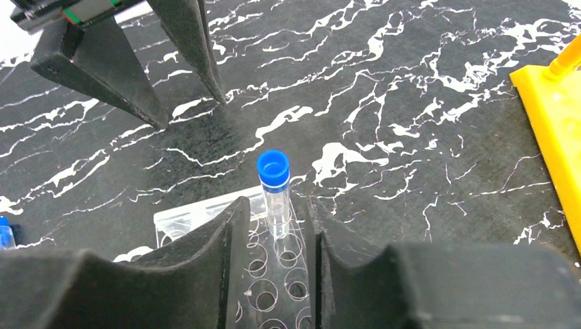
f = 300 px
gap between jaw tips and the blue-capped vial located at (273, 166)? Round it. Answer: 3 centimeters
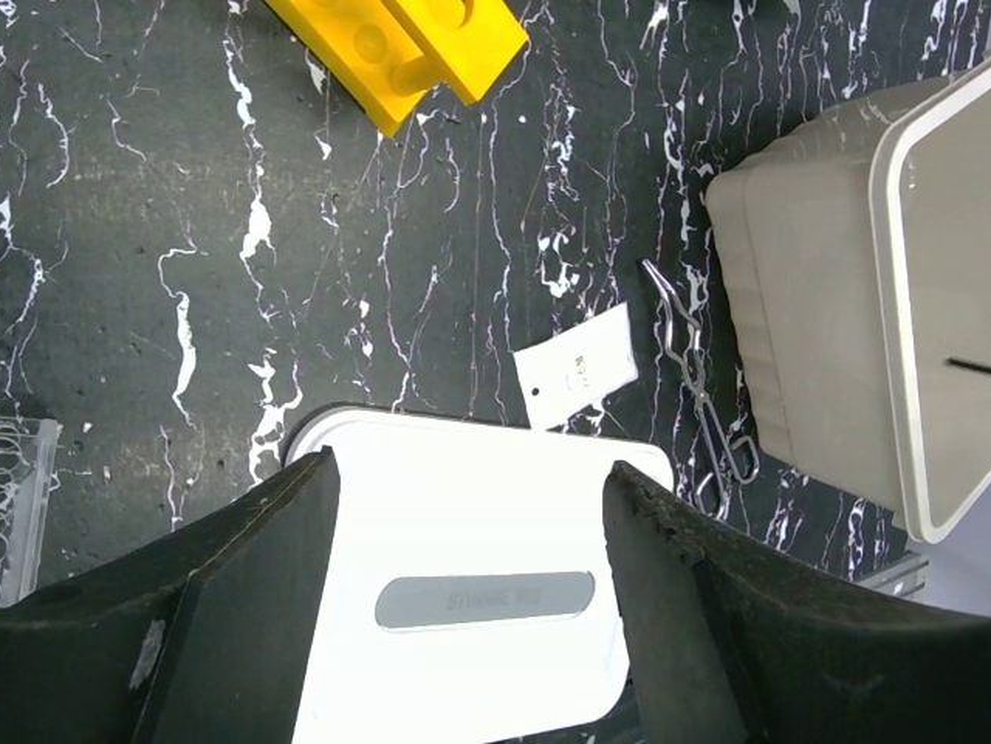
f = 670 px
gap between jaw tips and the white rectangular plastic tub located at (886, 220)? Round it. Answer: 32 centimeters
